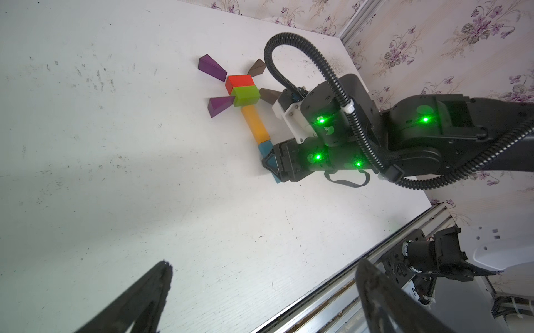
Q: Forward distance along the gripper's axis, fingertips to the green block near (245, 96), in millimeters?
A: 375 mm.
Q: Say whether I should move up or down, in my camera's view, to point at the green block near (245, 96).
A: Up.
Q: What lateral correction lines the TCP up with the green block near (245, 96), in millimeters?
A: 41 mm left.
